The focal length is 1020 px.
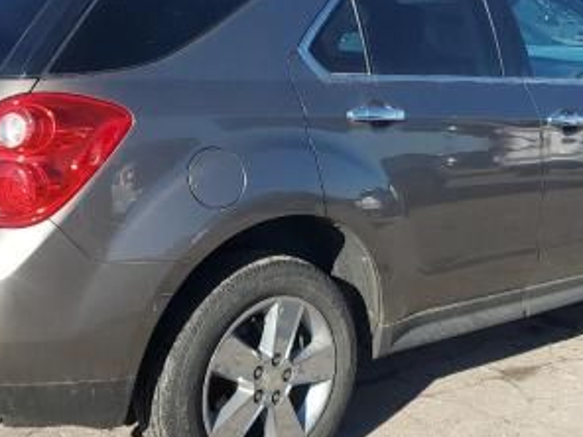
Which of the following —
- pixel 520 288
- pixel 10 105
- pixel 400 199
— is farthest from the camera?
pixel 520 288

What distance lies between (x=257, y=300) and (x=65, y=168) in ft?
2.46

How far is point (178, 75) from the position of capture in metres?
2.94

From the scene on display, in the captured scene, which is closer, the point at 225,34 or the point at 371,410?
the point at 225,34

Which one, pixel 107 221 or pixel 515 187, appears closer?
pixel 107 221

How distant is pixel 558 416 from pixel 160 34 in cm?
218

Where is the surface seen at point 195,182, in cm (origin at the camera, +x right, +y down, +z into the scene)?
(-27, -10, 289)

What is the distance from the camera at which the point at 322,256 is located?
135 inches

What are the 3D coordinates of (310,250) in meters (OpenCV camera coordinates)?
(0.06, 0.11, 3.38)

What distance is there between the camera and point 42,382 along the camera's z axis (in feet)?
9.20

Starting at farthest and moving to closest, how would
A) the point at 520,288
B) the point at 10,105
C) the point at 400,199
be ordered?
the point at 520,288
the point at 400,199
the point at 10,105

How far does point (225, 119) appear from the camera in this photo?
9.77 feet

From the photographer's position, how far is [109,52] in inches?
113

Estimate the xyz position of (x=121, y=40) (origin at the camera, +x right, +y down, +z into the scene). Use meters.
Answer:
(-0.49, -0.51, 2.90)

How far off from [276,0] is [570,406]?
2.04 metres

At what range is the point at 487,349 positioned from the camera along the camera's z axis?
15.4ft

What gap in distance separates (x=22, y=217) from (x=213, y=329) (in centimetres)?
67

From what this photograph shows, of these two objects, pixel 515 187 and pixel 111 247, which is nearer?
pixel 111 247

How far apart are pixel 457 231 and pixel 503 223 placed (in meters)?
0.26

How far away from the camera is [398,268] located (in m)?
3.48

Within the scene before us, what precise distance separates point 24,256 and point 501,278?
6.36ft

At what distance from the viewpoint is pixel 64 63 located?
2.79 metres

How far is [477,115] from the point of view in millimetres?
3675
